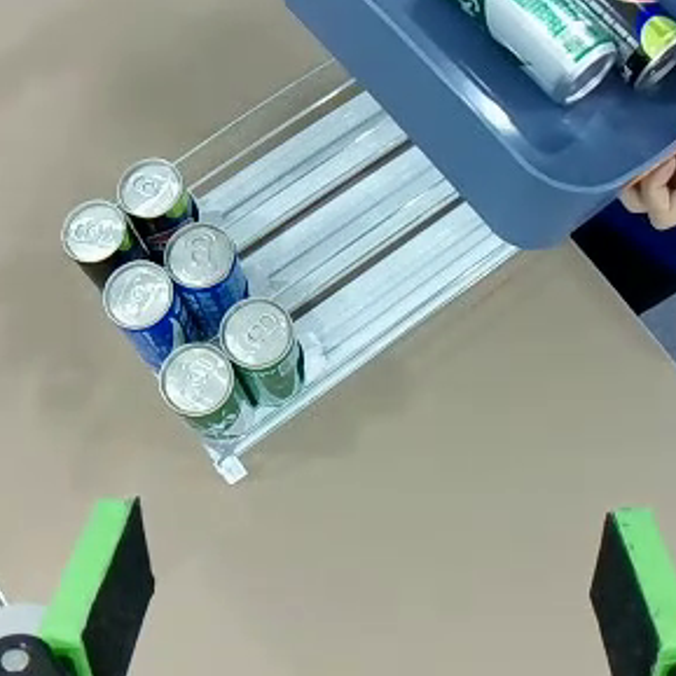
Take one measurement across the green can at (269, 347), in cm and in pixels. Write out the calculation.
Real size ≈ 4.5 cm
Edges: (236, 367), (293, 334)
Apparent size = √((293 − 236)² + (367 − 334)²) = 66 px
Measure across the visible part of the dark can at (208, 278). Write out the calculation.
Real size ≈ 4.5 cm
Edges: (181, 290), (239, 265)
Apparent size = √((239 − 181)² + (290 − 265)²) = 63 px
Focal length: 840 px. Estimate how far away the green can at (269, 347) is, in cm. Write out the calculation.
Depth = focal length × real size / apparent size = 840 × 4.5 / 66 = 57.3 cm
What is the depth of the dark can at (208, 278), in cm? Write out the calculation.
Depth = focal length × real size / apparent size = 840 × 4.5 / 63 = 60.0 cm
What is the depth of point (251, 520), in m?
0.671
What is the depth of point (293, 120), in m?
0.797
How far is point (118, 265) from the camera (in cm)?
63.4
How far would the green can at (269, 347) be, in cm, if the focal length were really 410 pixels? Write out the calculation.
Depth = focal length × real size / apparent size = 410 × 4.5 / 66 = 28.0 cm
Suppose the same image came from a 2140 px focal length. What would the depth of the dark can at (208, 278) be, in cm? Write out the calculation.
Depth = focal length × real size / apparent size = 2140 × 4.5 / 63 = 152.9 cm
